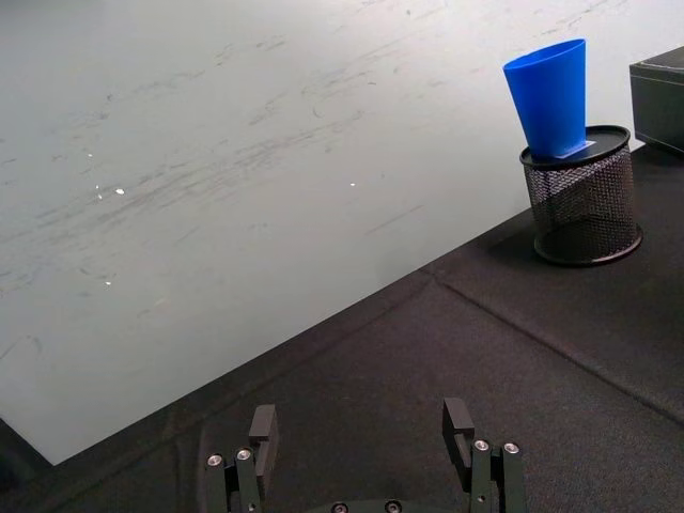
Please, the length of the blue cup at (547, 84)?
0.093 m
